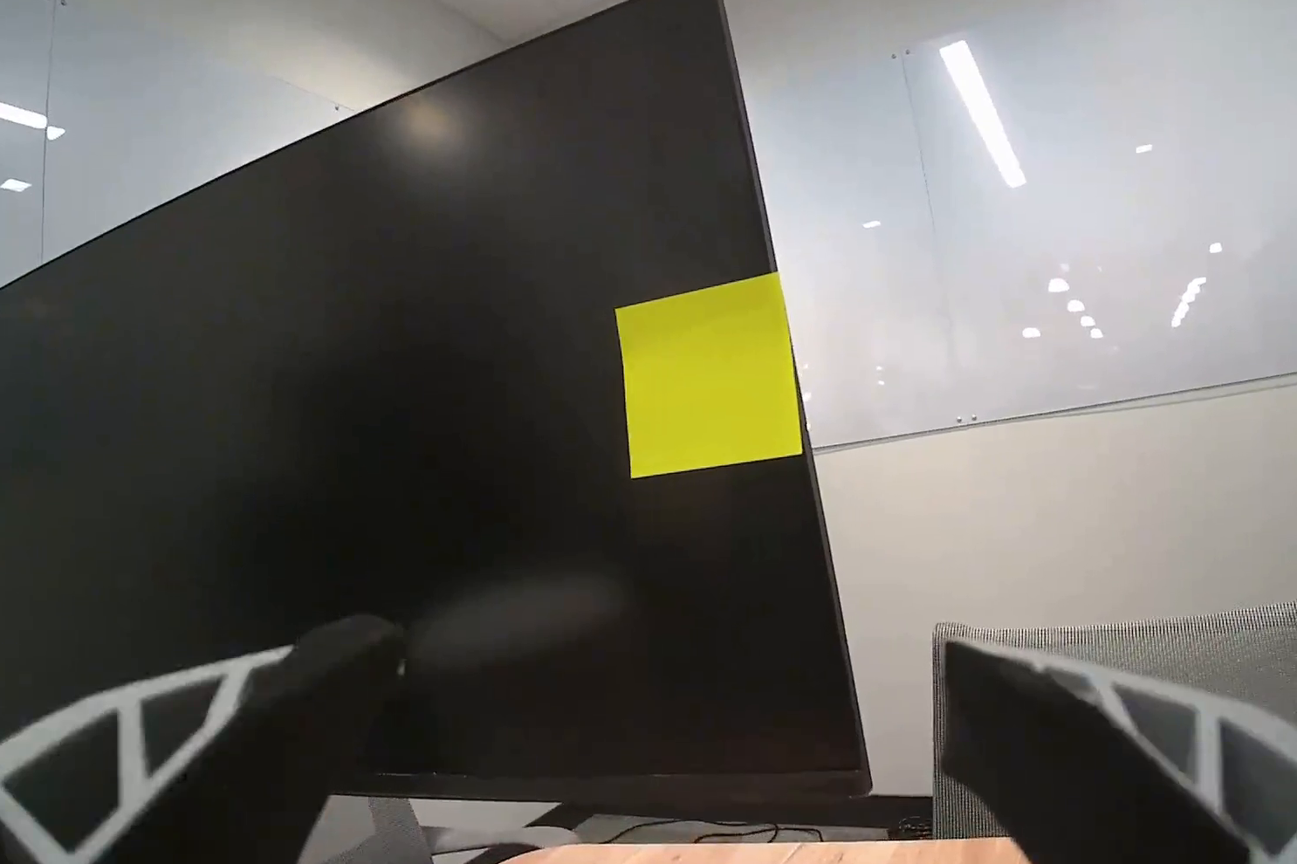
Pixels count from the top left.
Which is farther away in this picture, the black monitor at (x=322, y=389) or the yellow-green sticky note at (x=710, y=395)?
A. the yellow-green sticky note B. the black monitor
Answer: B.
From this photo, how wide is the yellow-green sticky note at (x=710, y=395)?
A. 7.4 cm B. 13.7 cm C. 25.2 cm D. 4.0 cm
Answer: A.
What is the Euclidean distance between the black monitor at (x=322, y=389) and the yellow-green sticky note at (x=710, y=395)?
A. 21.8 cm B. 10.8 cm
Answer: A.
